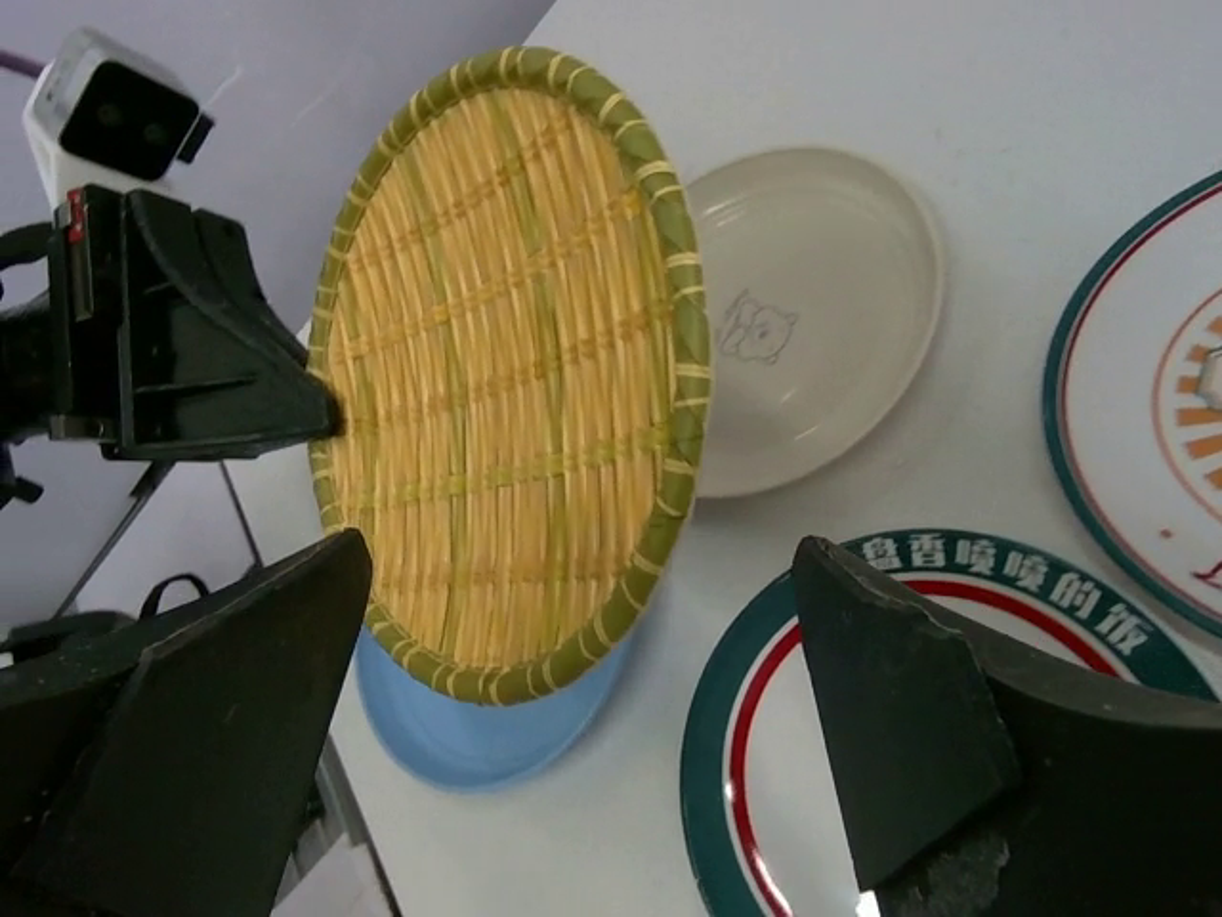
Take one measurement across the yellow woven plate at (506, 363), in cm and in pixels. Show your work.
Real size ~ 16.0 cm
Opposite edges: (504, 50), (516, 700)
Apparent size = sqrt((516 - 504)**2 + (700 - 50)**2) = 650 px
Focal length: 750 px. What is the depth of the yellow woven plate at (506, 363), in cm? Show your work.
Distance = focal length * real size / apparent size = 750 * 16.0 / 650 = 18.5 cm
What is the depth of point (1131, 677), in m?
0.254
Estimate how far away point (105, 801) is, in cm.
7.3
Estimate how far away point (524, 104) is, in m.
0.183
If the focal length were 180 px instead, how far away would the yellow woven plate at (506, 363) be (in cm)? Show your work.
Distance = focal length * real size / apparent size = 180 * 16.0 / 650 = 4.4 cm
